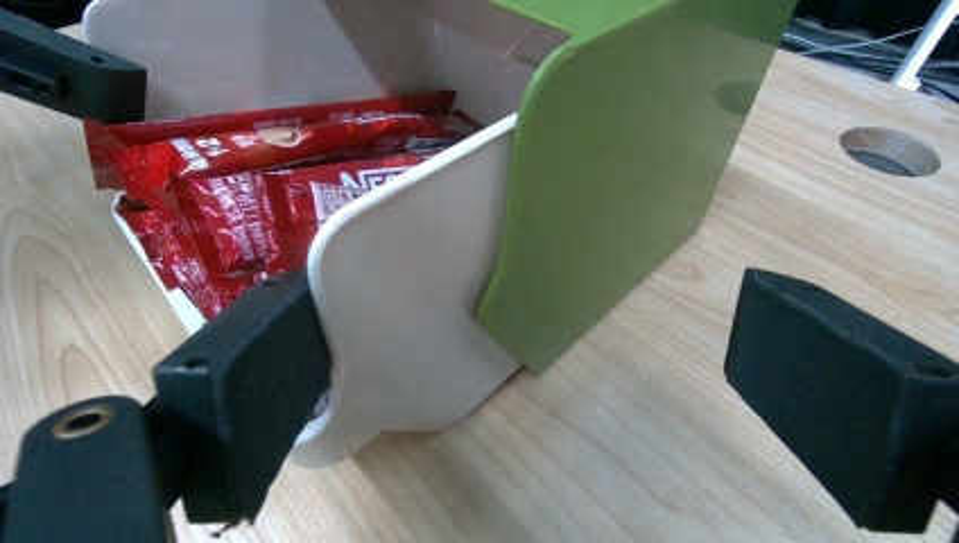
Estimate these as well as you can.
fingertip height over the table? 8.2 cm.
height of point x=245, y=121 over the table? 7.9 cm.
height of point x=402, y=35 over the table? 8.0 cm.
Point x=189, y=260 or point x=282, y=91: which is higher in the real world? Point x=282, y=91.
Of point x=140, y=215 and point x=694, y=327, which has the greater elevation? Point x=140, y=215.
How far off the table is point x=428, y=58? 6.8 cm.
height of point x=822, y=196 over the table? 0.0 cm.
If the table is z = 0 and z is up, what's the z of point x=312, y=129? 7.3 cm.
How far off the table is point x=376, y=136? 6.4 cm.
